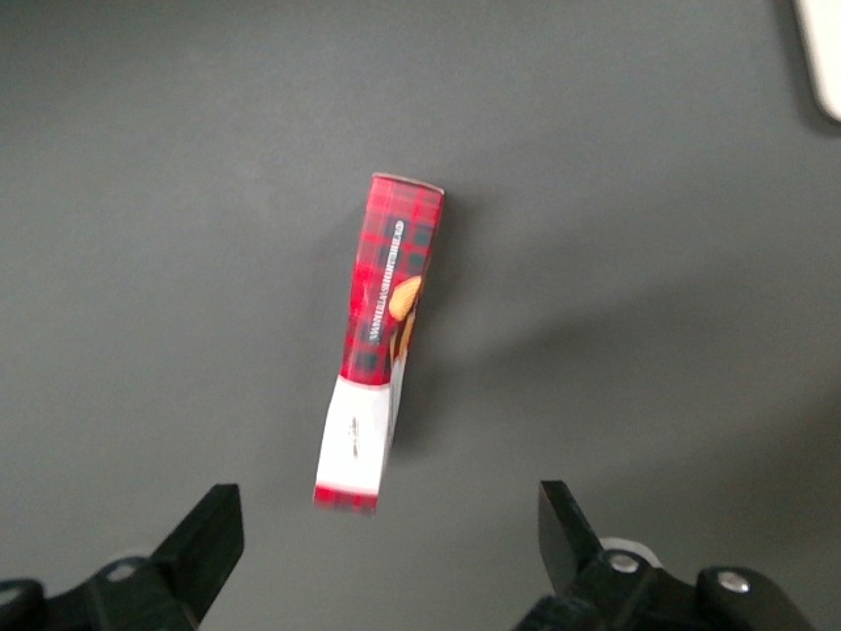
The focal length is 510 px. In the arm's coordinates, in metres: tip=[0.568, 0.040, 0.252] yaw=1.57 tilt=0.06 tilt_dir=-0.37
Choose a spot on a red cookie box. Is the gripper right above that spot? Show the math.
Red cookie box: pixel (380, 342)
Spot straight below the gripper: (409, 346)
Offset right in the image ≈ -0.015 m
Offset up in the image ≈ 0.011 m
Image right, in the arm's axes = (cos(yaw), sin(yaw)) = (cos(1.57), sin(1.57)) = (0.001, 1.000)
Image up, in the arm's axes = (-sin(yaw), cos(yaw)) = (-1.000, 0.001)
Move = offset right × image right + offset up × image up = -0.015 × (0.001, 1.000) + 0.011 × (-1.000, 0.001) = (-0.011, -0.015) m
New position = tip + move = (0.568, 0.040) + (-0.011, -0.015) = (0.557, 0.025) m
Distance to move = √((-0.011)² + (-0.015)²) = 0.019 m
Lined up (within 0.02 m)? 0.019 < 0.02, so yes
